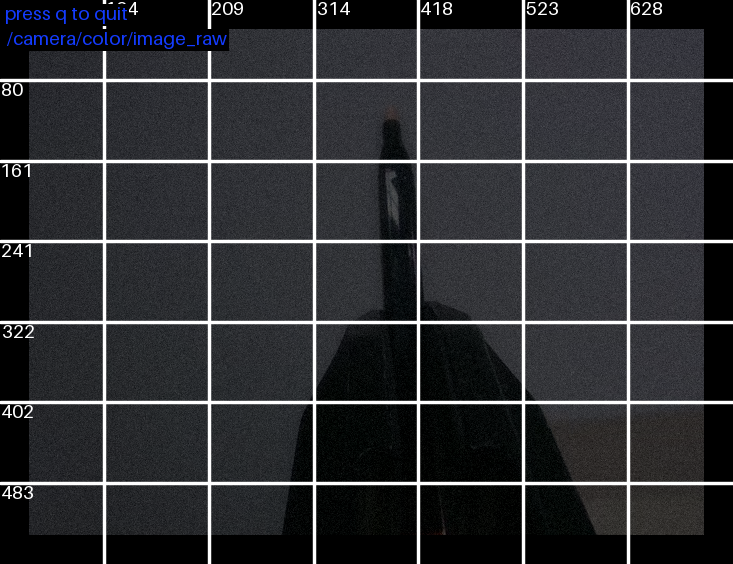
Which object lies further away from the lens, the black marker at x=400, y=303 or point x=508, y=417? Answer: the black marker at x=400, y=303
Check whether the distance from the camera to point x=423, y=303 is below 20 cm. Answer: yes
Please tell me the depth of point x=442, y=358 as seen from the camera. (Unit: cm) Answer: 7.3 cm
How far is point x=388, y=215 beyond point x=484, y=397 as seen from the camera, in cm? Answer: 3.7 cm
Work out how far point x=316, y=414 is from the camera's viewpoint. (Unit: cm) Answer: 6.6 cm
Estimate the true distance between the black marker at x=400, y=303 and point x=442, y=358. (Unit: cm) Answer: 2.2 cm
